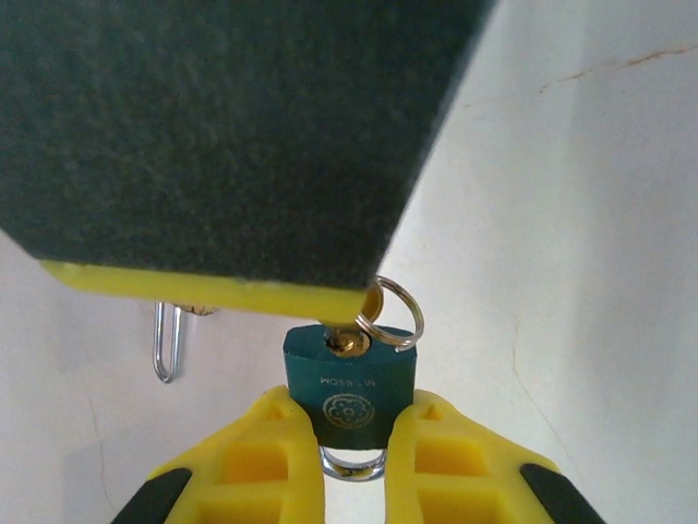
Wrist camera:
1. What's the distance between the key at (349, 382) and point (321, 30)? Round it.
0.06 meters
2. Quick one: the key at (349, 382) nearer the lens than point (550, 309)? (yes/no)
yes
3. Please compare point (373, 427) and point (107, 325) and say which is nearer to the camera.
point (373, 427)
